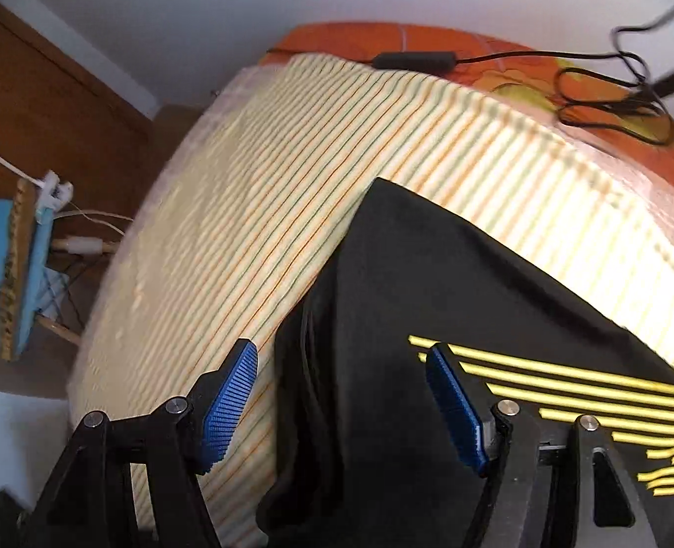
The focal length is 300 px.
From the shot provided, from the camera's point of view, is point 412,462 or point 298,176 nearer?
point 412,462

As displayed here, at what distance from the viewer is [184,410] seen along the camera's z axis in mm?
70

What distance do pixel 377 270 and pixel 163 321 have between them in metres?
0.184

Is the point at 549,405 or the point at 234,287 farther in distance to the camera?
the point at 234,287

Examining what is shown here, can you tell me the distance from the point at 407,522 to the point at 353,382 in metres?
0.080

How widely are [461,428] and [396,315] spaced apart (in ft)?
0.246

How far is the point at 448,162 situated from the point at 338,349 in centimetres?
12.1

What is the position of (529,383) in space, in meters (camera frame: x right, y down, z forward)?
(0.088, 0.050, 0.112)

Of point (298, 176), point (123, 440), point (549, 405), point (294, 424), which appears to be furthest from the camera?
point (298, 176)

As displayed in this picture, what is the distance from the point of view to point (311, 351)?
0.497ft

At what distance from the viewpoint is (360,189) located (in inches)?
7.04

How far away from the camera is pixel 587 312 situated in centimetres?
10.6

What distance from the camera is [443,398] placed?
0.093m

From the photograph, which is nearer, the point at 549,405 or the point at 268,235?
the point at 549,405

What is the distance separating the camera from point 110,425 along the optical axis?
0.062 metres

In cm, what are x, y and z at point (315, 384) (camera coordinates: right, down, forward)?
(-1.1, 5.6, 14.6)

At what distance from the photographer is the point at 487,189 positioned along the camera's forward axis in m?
0.148

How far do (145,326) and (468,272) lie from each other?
25.9cm

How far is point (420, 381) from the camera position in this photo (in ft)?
0.430

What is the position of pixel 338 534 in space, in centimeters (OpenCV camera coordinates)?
(0.1, 13.5, 11.4)

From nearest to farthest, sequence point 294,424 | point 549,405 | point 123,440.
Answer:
point 123,440, point 549,405, point 294,424

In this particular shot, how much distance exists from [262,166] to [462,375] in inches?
7.77

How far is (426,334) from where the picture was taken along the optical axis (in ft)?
0.455
